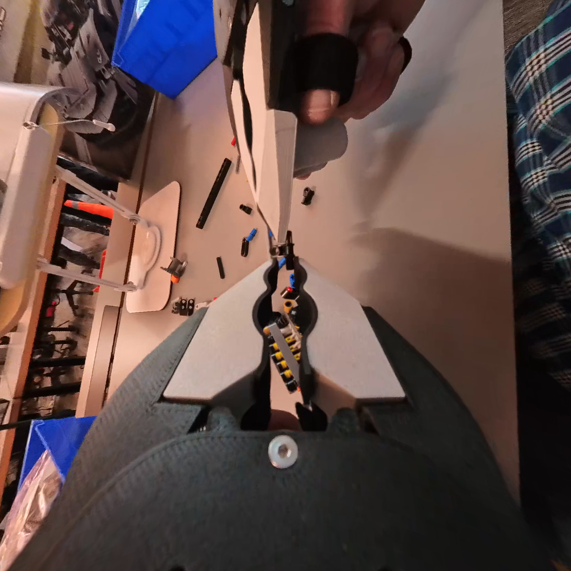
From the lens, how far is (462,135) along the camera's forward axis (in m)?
0.163

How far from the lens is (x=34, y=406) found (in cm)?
350.7

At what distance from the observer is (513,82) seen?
0.114 m

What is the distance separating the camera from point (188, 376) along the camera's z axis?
69 millimetres

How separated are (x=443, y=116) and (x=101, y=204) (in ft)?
10.265

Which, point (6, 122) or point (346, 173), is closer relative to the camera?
point (346, 173)

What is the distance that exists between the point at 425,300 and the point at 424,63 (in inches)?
7.25

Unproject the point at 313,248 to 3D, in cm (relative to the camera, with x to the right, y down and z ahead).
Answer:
(2.6, -3.5, 22.4)

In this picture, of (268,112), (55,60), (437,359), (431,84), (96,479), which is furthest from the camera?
(55,60)

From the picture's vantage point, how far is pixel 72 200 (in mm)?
2252

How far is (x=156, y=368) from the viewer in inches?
2.78

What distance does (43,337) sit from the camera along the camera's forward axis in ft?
11.490

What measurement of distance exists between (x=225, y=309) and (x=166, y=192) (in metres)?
0.428

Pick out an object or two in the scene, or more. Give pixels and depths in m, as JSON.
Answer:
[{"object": "long black beam", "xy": [214, 193], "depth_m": 0.332}, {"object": "small black connector", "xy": [282, 247], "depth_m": 0.145}]

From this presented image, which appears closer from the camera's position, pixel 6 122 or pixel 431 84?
pixel 431 84

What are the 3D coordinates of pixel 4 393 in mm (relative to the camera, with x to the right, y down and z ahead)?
(-1629, 623, 1389)

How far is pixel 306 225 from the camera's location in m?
0.233

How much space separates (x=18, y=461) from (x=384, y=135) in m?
2.100
